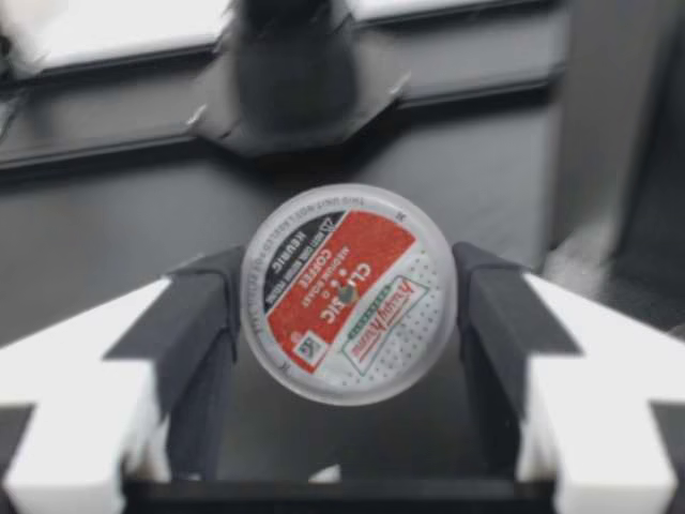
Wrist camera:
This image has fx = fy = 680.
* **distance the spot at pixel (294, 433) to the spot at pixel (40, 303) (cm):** 23.9
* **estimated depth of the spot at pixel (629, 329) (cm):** 7.9
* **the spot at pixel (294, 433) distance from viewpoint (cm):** 42.5
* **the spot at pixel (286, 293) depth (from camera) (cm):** 11.8
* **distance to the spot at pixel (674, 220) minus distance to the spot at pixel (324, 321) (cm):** 27.4
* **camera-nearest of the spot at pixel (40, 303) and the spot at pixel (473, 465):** spot at pixel (473, 465)
